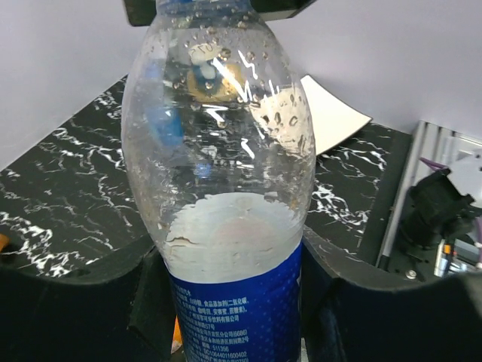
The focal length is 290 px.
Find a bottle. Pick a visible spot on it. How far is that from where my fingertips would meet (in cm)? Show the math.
Where the fingertips would meet: at (238, 222), depth: about 14.9 cm
Bottle: at (218, 141), depth: about 8.1 cm
Forward = object depth - fingertip depth = 8.1 - 14.9 = -6.8 cm
Right of the fingertips: about -0.4 cm
Down from the fingertips: about -3.1 cm
Distance = sqrt(forward^2 + right^2 + down^2) = sqrt((-6.8)^2 + (-0.4)^2 + (-3.1)^2) = 7.5 cm
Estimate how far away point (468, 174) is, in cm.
38.6
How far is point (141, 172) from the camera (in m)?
0.087
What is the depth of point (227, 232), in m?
0.084
